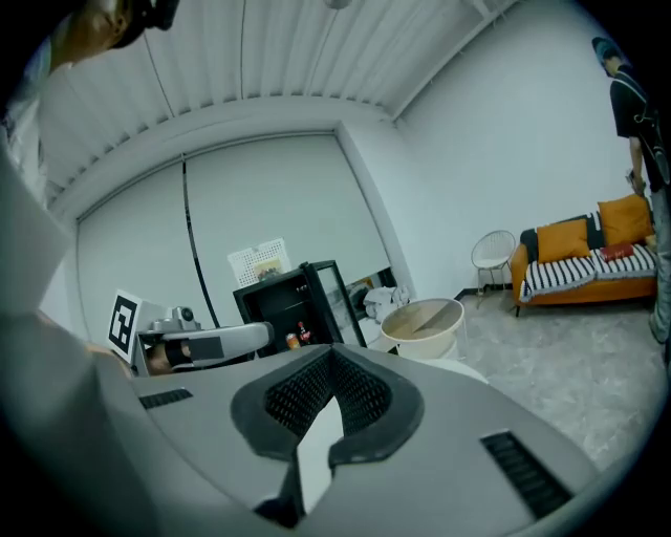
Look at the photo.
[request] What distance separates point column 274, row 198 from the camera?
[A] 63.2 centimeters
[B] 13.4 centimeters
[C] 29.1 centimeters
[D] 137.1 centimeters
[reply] [D] 137.1 centimeters
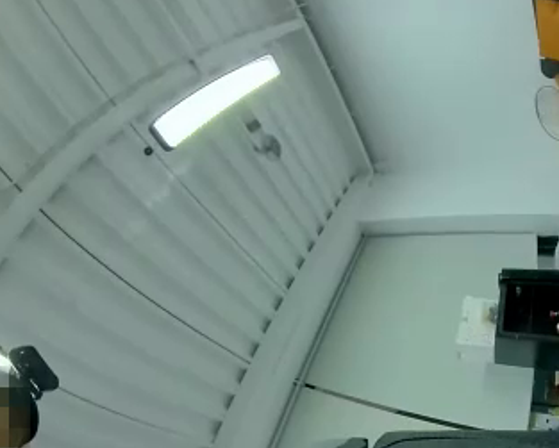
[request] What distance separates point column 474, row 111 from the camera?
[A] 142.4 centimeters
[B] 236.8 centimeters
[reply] [B] 236.8 centimeters
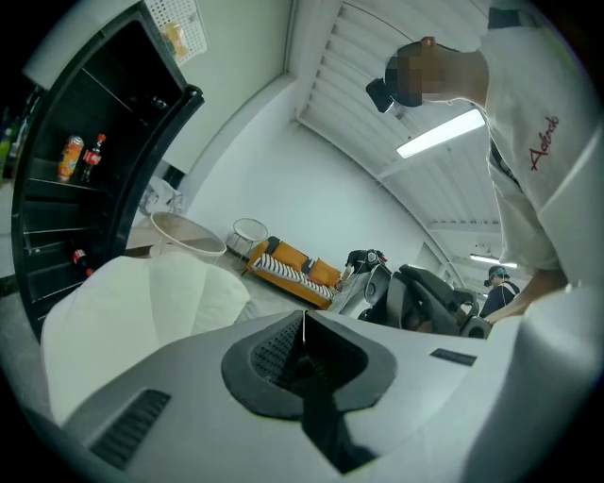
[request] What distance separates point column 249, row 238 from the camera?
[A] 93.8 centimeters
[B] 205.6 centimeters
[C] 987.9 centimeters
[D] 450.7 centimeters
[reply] [B] 205.6 centimeters
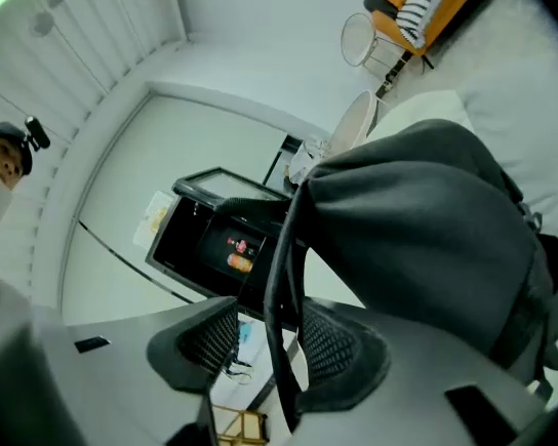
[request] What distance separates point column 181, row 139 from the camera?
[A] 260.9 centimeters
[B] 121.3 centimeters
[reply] [B] 121.3 centimeters
